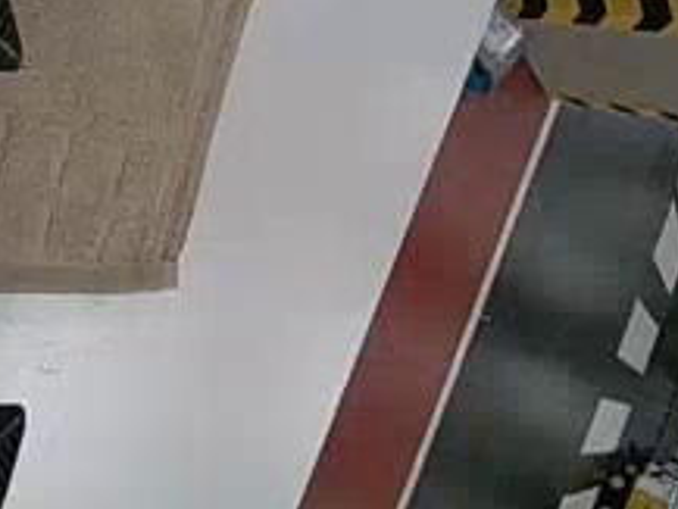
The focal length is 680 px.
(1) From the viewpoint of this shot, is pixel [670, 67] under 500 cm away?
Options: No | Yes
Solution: Yes
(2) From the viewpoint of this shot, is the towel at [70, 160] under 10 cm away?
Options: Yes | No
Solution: No
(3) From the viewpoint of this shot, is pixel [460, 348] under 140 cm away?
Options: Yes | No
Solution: No
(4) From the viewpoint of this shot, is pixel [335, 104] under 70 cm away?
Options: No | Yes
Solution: Yes
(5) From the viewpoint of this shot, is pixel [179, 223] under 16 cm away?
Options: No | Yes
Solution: No
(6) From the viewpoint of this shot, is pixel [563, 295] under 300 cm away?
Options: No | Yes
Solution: No
